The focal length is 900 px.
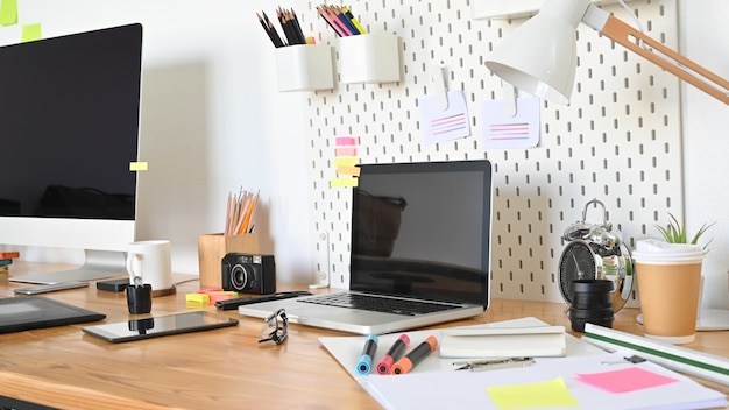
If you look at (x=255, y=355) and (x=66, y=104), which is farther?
(x=66, y=104)

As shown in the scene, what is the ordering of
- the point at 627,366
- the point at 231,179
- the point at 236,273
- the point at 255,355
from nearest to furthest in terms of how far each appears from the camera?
the point at 627,366 < the point at 255,355 < the point at 236,273 < the point at 231,179

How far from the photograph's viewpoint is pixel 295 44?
169cm

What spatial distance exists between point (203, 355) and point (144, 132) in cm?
109

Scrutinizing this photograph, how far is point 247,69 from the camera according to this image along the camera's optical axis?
193 cm

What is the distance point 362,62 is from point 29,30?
49.5 inches

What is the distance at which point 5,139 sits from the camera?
219cm

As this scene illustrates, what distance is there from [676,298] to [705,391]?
0.82 ft

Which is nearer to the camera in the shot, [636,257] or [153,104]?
[636,257]

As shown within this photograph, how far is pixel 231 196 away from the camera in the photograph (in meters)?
1.85

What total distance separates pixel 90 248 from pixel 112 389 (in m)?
0.99

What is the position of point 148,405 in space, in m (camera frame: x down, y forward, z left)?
(0.22, 0.96, 0.23)

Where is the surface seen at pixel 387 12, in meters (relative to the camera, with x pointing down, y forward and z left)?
(-0.35, 1.63, -0.04)

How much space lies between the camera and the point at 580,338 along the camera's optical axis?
116 centimetres

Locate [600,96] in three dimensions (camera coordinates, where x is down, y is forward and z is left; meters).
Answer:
(-0.17, 1.38, -0.36)

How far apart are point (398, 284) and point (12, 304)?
68 cm

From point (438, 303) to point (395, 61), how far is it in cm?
46

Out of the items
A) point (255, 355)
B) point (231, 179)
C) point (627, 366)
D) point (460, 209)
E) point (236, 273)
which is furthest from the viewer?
point (231, 179)

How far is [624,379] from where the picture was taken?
93 centimetres

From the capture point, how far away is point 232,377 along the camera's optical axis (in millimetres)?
1054

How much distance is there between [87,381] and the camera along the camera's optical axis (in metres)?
1.08

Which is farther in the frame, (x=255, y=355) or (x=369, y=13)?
(x=369, y=13)

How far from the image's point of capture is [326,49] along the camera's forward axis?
1.71 m
